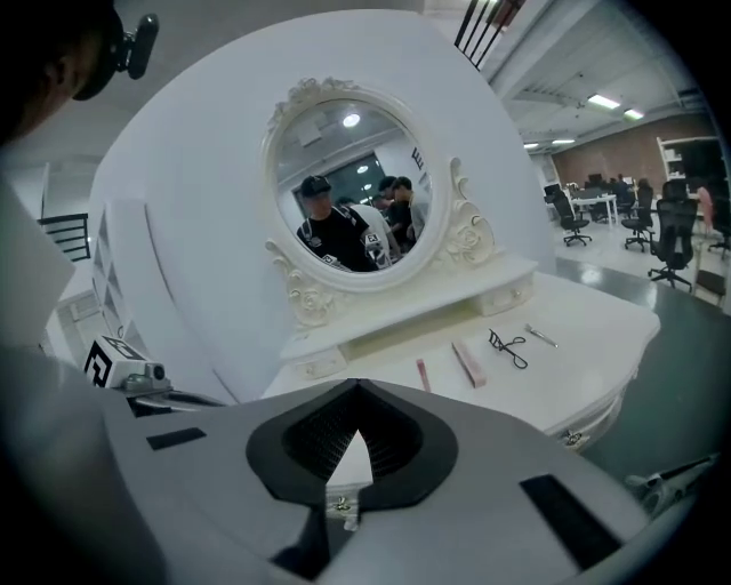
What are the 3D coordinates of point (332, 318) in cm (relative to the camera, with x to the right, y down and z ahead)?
(-9.6, 7.7, 54.4)

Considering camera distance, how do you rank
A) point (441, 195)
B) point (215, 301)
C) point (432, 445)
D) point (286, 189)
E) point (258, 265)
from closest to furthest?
point (432, 445)
point (441, 195)
point (286, 189)
point (258, 265)
point (215, 301)

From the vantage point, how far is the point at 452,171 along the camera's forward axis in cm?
38.2

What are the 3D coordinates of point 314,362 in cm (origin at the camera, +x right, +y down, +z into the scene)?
(-12.9, 18.4, 43.7)

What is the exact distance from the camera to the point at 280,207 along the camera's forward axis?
47.2 cm

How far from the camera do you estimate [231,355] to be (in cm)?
69.2

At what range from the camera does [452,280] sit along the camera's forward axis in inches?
18.48

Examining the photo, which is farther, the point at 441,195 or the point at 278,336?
the point at 278,336

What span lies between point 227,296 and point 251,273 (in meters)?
0.176

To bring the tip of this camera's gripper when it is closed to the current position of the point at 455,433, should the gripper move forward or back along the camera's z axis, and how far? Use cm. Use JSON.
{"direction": "back", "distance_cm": 6.0}

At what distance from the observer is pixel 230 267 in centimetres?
56.4

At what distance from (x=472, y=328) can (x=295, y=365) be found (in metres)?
0.477

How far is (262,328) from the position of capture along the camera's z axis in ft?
2.045

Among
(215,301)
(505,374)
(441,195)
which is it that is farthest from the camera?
(215,301)

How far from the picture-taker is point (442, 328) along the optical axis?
436 mm

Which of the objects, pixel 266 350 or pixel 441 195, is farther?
pixel 266 350

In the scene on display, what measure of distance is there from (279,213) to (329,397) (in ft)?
1.790

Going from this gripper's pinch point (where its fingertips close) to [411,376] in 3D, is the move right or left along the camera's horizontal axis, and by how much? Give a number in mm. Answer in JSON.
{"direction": "right", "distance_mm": 108}

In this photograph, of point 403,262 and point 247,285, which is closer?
point 403,262

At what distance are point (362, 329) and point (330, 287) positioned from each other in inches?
6.75

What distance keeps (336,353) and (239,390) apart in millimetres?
788

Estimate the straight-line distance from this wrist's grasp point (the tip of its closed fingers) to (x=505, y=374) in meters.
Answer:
0.286

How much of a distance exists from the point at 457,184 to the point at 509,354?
43.7 cm

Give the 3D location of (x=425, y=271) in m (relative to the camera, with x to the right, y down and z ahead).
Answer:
(0.181, -0.066, 0.477)

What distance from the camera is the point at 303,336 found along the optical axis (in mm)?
530

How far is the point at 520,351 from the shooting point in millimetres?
246

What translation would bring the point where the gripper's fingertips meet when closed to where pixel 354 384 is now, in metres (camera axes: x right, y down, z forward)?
(0.002, 0.004, -0.004)
